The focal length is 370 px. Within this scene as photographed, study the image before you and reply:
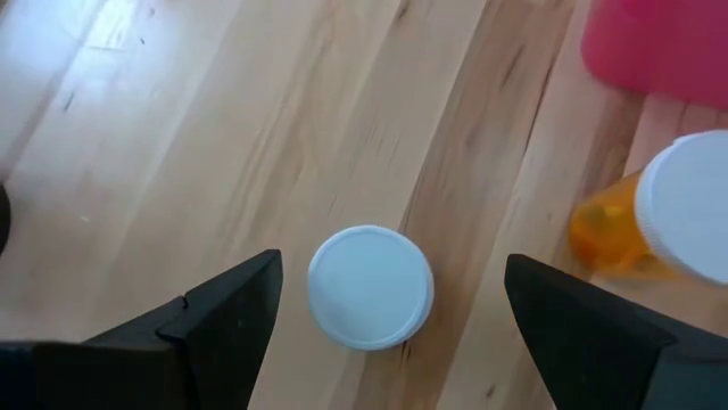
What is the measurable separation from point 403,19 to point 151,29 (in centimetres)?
15.5

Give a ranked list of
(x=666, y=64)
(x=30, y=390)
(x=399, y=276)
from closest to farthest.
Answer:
(x=30, y=390)
(x=399, y=276)
(x=666, y=64)

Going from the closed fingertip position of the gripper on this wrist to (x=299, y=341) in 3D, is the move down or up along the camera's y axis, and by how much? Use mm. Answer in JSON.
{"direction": "down", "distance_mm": 46}

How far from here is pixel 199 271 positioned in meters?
0.192

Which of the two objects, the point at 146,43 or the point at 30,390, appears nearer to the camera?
the point at 30,390

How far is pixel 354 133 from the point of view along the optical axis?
0.195m

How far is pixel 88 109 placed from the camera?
0.724 ft

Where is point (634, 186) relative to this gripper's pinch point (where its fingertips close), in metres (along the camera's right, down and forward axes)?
(0.075, -0.026, 0.006)

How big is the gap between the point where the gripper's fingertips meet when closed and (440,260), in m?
0.072

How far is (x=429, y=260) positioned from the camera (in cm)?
17.8

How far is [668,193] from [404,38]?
0.146m

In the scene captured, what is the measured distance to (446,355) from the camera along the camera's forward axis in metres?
0.169

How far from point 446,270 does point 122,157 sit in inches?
7.58

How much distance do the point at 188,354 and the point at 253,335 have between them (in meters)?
0.026

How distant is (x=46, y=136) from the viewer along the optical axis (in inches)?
8.72

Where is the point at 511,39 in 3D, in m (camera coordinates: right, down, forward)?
(0.076, -0.089, 0.192)

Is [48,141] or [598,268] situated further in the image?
[48,141]

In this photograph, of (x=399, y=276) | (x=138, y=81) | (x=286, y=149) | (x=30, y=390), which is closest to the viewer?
(x=30, y=390)

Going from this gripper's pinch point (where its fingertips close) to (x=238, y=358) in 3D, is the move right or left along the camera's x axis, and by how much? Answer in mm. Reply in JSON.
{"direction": "left", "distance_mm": 38}

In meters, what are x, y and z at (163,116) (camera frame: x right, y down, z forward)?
(-0.118, -0.053, 0.213)

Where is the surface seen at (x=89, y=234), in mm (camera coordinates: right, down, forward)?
(-156, 15, 205)

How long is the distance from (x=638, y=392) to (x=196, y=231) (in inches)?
7.63

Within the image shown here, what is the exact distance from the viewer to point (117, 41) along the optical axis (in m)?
0.227

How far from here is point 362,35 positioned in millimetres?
205

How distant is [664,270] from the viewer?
0.109 m

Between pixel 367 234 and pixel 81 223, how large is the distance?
0.624 ft
